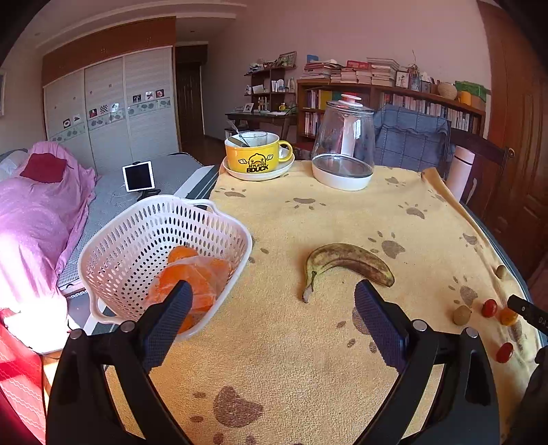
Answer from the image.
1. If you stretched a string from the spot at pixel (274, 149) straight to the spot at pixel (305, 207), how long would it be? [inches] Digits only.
6.9
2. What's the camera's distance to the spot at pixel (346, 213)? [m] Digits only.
0.359
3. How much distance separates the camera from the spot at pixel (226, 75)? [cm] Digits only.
318.9
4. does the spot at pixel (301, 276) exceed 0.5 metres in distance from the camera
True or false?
False.
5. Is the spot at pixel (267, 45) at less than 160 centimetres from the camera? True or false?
False.
